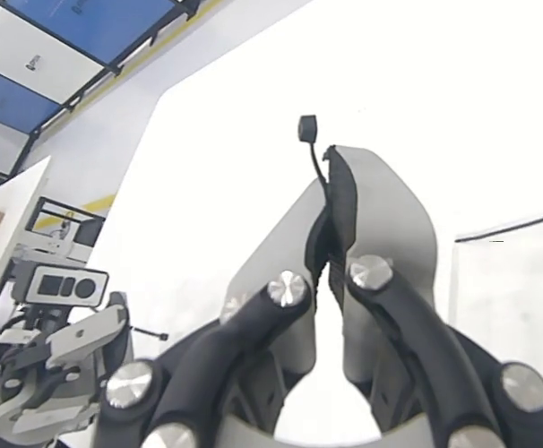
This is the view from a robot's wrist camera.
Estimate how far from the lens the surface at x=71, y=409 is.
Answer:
The distance between the lens and the surface at x=71, y=409 is 13.3 inches.
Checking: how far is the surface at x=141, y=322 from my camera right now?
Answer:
Along the camera's viewing axis, the surface at x=141, y=322 is 21.3 inches out.
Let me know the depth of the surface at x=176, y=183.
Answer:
From where the picture was taken, the surface at x=176, y=183 is about 24.3 inches away.
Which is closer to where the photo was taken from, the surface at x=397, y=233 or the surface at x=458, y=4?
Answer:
Comparing the surface at x=397, y=233 and the surface at x=458, y=4, the smaller distance from the camera belongs to the surface at x=397, y=233.
